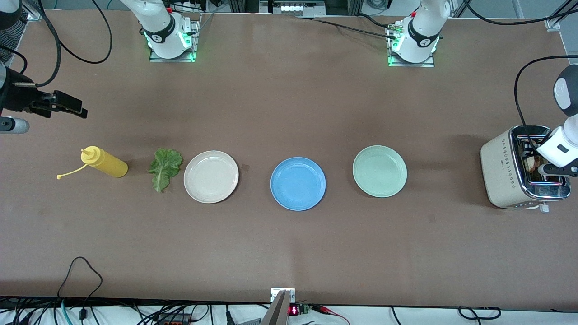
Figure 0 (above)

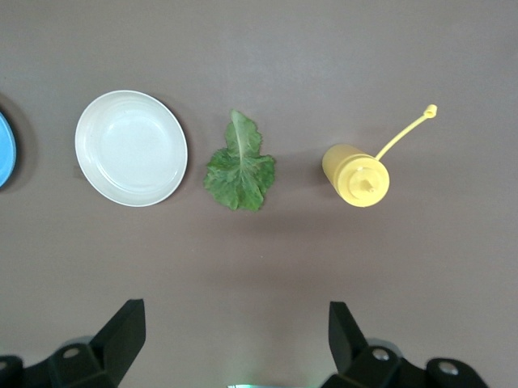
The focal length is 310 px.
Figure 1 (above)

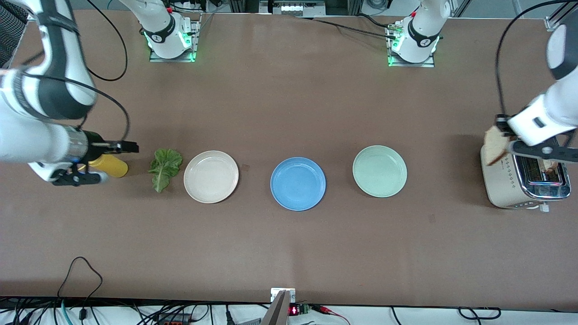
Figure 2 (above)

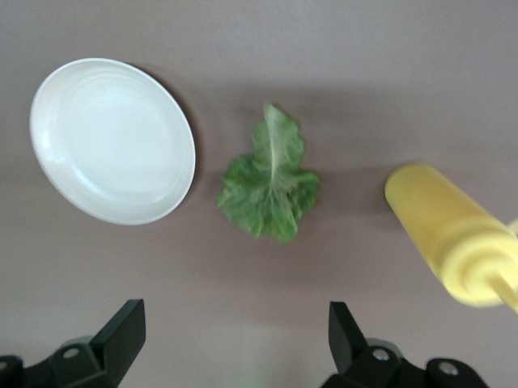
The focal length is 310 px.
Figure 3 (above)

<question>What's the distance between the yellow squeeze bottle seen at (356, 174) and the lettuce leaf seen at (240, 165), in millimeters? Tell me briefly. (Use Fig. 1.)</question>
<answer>Approximately 220 mm.</answer>
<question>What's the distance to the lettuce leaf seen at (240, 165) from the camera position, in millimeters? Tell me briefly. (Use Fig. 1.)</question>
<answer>It's roughly 530 mm from the lens.</answer>
